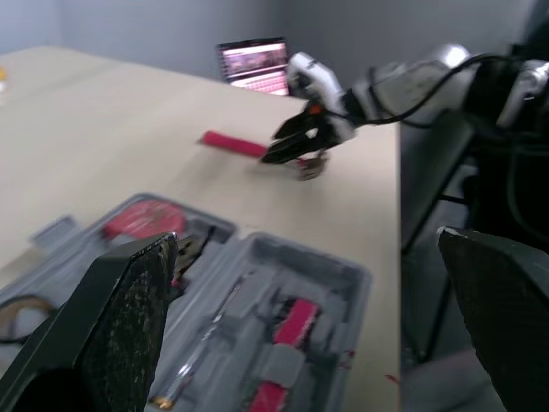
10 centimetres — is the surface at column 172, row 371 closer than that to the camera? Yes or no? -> no
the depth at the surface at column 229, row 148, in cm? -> Its depth is about 52.8 centimetres.
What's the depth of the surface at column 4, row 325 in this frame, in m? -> The camera is 0.245 metres from the surface at column 4, row 325.
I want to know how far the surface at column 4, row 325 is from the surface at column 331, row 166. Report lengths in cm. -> They're about 39.2 centimetres apart.
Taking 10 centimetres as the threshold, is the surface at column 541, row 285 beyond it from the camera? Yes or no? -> no
